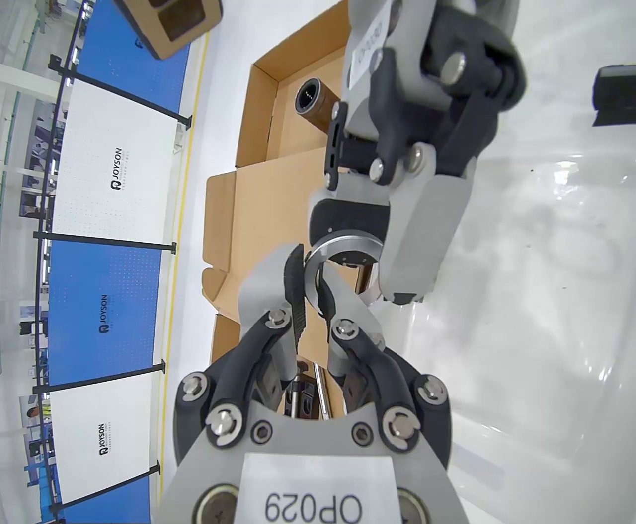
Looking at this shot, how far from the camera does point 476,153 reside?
0.064 metres

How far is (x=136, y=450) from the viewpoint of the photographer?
2615 millimetres

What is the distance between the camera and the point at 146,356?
8.817 ft

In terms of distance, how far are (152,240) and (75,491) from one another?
282.4cm

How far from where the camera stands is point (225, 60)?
221.7 centimetres

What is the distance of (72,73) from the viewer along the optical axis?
73.45 inches

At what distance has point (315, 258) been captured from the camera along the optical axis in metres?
0.118

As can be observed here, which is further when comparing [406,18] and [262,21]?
[262,21]

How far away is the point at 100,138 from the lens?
212.5 centimetres

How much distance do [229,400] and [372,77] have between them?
0.114 meters

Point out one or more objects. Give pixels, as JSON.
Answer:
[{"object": "silver metal ring", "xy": [348, 243]}]

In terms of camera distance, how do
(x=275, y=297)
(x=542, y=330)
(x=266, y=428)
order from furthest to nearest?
1. (x=542, y=330)
2. (x=275, y=297)
3. (x=266, y=428)

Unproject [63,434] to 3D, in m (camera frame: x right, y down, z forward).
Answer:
(-2.450, 1.693, 2.132)

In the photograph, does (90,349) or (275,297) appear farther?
(90,349)

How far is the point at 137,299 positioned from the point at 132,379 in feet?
2.957

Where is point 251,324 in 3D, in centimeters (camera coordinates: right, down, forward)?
(-2.1, 2.2, 9.2)

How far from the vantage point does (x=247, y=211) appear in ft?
1.415

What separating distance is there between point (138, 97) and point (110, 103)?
0.282 metres
